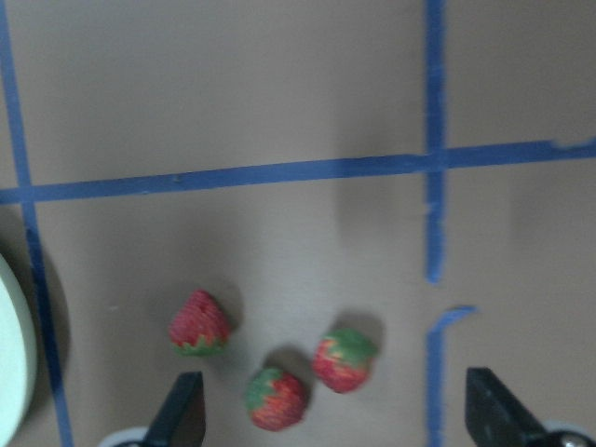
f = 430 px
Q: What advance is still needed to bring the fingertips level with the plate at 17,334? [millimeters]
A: 107 mm or so.
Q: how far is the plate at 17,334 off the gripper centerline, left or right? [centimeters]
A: Roughly 19 cm left.
